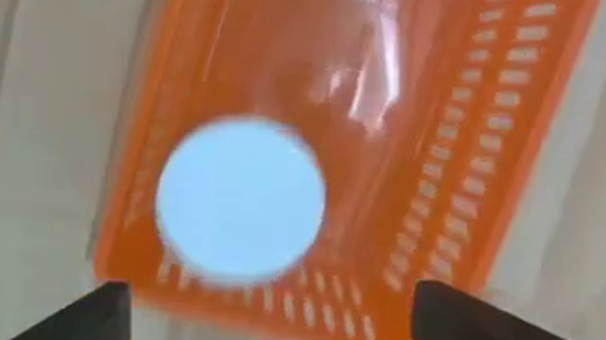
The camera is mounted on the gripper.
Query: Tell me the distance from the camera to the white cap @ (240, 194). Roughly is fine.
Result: 16 centimetres.
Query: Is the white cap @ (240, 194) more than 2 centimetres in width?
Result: Yes.
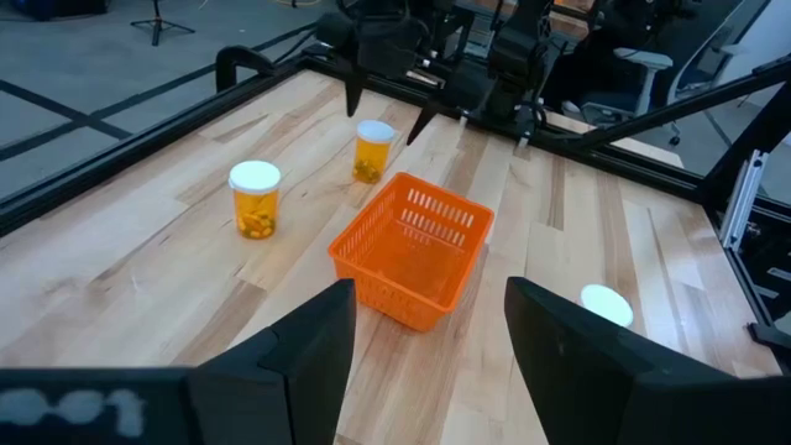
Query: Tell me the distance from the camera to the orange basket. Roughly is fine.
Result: 43 centimetres.
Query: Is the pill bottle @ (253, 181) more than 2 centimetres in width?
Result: Yes.
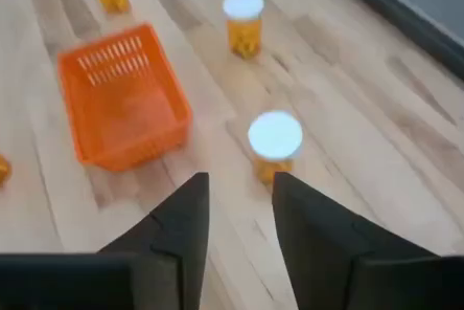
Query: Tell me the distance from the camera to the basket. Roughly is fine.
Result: 40 centimetres.
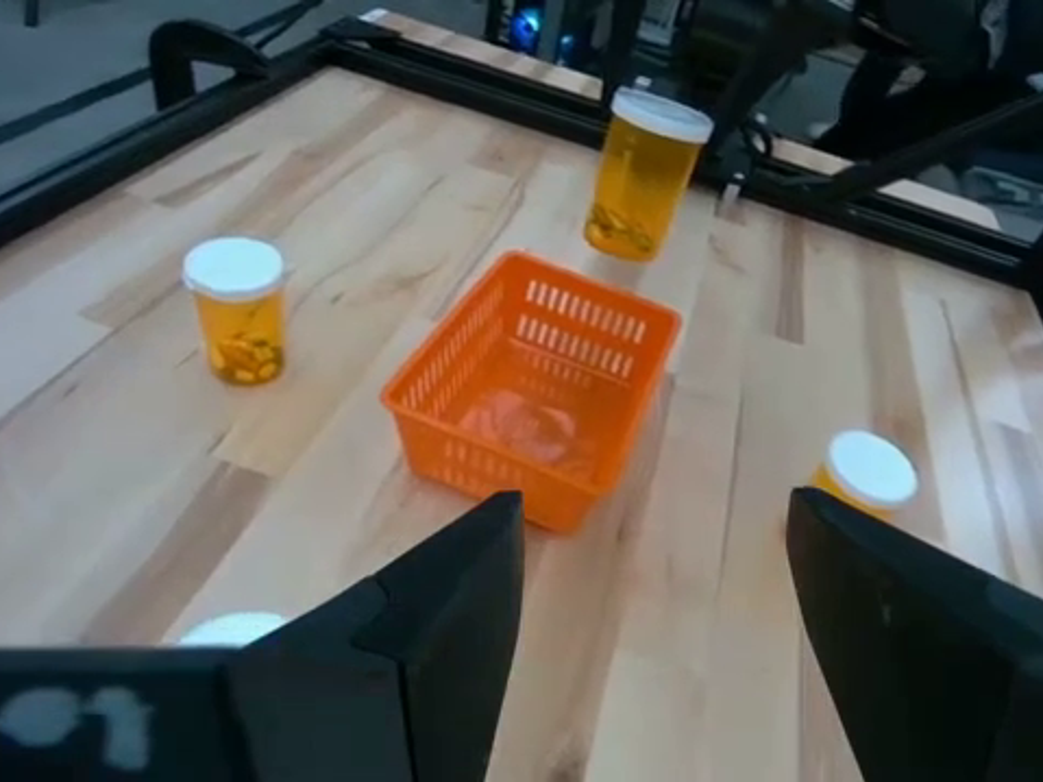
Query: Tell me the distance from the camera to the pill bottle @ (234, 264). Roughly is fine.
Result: 34 centimetres.
